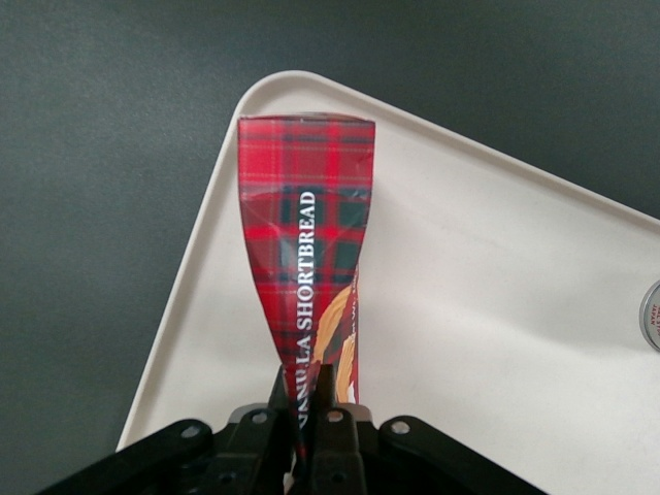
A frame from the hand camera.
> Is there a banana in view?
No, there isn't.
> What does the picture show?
A black gripper is at a red tartan shortbread package over a pale tray on a dark surface, with part of a round silvery object at the right edge.
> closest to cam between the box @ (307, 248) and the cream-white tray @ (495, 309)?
The box
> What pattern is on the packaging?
It has a red and dark green tartan pattern.
